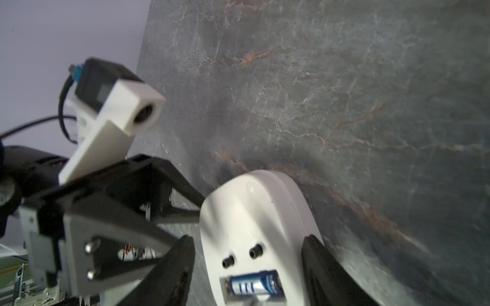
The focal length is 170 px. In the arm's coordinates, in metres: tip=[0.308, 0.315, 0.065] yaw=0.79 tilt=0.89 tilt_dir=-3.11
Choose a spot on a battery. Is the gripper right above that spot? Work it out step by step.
Battery: at (256, 284)
Spot straight below the gripper: (264, 237)
Offset right in the image: about -0.007 m
Offset up in the image: about -0.028 m
Image right, in the arm's axes = (cos(yaw), sin(yaw)) = (cos(0.79), sin(0.79)) = (0.704, 0.710)
Image up, in the arm's axes = (-sin(yaw), cos(yaw)) = (-0.710, 0.704)
Move = offset right * image right + offset up * image up = -0.007 * (0.704, 0.710) + (-0.028) * (-0.710, 0.704) = (0.015, -0.025) m
New position = tip + move = (0.308, 0.315) + (0.015, -0.025) = (0.323, 0.290) m
Distance to move = sqrt(0.015^2 + (-0.025)^2) = 0.029 m
Lined up (within 0.02 m)? 0.029 >= 0.02, so no
